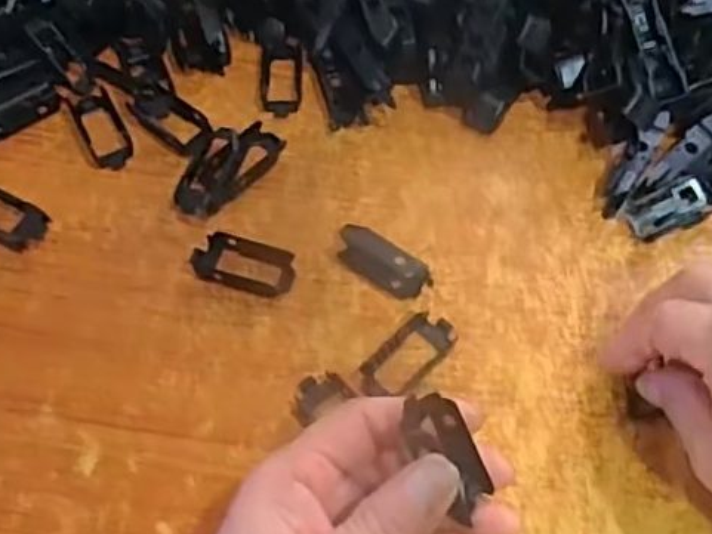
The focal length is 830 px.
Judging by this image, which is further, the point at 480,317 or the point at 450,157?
the point at 450,157

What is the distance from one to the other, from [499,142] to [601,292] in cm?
10.1

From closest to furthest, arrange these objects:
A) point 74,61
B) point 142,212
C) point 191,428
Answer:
1. point 191,428
2. point 142,212
3. point 74,61

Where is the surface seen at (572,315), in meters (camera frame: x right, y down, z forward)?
(0.104, 0.023, 0.400)

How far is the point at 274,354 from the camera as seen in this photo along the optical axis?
386 millimetres

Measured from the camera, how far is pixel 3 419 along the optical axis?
36.7 cm

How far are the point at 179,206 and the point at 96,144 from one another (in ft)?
0.211

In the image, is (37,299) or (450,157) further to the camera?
(450,157)

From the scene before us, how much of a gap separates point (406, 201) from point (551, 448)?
14.5 centimetres

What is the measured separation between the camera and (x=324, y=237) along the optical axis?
1.372 feet

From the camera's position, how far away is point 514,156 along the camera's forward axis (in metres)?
0.449

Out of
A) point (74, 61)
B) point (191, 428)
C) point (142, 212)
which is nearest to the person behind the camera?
point (191, 428)

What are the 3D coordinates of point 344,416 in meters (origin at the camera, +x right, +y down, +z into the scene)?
(-0.004, 0.056, 0.309)

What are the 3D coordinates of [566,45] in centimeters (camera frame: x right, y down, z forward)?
(11.5, -12.2, 45.5)

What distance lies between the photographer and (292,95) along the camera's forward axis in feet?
1.530

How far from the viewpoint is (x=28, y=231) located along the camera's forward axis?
41.1 cm

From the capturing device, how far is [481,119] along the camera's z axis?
454 mm

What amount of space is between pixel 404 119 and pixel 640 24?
140mm

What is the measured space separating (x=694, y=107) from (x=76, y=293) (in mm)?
334

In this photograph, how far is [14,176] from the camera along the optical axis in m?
0.436

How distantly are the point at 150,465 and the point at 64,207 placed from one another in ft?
0.484

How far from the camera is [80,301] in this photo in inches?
15.69

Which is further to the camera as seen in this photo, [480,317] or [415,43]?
[415,43]
